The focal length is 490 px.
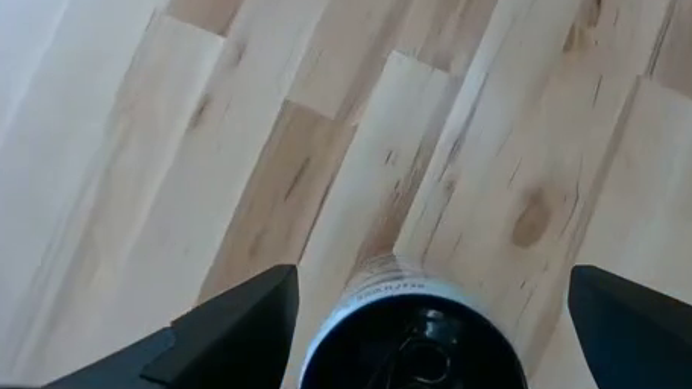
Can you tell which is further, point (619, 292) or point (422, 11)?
point (422, 11)

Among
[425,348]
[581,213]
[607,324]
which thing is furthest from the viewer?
[581,213]

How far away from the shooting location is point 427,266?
10.45 inches

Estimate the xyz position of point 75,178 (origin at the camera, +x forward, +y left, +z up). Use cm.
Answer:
(28.6, 14.8, 0.9)

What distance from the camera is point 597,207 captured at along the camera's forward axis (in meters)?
0.26

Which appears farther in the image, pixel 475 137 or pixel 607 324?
pixel 475 137

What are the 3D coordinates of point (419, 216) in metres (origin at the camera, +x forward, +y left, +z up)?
(0.268, -0.041, -0.012)

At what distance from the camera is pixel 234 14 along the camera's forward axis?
284mm

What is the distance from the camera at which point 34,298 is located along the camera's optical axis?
0.930 feet

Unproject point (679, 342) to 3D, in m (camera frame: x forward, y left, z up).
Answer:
(0.066, -0.049, -0.022)

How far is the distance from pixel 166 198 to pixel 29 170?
0.08 metres

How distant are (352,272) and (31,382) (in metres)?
0.18

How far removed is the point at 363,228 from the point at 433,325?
15.8 cm

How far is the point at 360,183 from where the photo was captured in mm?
272

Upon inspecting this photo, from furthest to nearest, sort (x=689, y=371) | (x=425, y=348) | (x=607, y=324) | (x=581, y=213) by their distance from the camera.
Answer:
(x=581, y=213) → (x=425, y=348) → (x=607, y=324) → (x=689, y=371)

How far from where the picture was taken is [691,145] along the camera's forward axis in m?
0.26

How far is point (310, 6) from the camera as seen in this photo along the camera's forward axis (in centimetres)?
28.0

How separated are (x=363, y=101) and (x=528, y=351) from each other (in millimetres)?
165

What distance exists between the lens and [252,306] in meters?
0.08

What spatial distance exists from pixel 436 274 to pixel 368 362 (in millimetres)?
156

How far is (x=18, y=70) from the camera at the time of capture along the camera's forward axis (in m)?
0.29

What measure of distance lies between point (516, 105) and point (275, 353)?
22.0 cm
